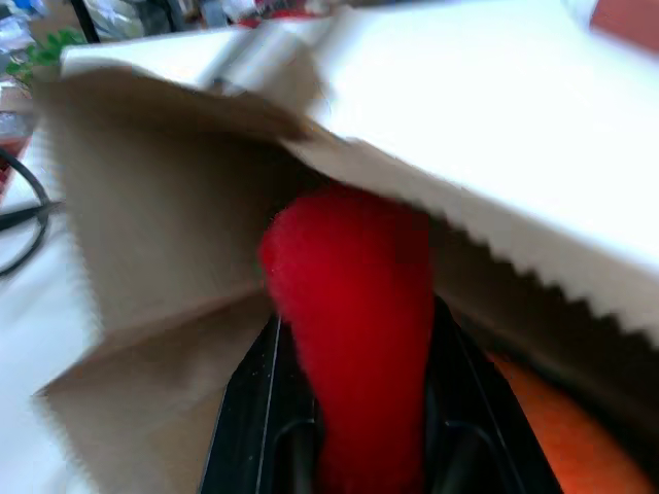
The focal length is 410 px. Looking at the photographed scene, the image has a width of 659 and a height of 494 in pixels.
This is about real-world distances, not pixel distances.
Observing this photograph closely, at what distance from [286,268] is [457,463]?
1.47 inches

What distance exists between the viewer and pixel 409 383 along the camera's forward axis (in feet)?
0.198

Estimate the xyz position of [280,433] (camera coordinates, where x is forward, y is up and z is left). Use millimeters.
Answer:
(55, -26, 6)

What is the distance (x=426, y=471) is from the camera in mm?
62

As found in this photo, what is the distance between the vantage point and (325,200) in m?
0.064

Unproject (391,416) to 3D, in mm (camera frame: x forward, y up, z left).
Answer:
(59, -25, -10)

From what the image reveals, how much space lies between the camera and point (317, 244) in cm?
6.0

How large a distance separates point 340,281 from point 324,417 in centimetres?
2.0

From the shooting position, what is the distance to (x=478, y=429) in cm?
5.6

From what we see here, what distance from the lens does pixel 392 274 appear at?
61 mm

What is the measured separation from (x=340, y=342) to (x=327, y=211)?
0.020 m

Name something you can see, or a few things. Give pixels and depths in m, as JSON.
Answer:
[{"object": "red plush toy", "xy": [354, 310], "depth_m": 0.058}]

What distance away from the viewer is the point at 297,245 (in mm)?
61

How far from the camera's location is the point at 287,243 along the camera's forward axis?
0.203 ft

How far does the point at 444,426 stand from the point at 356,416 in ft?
0.040
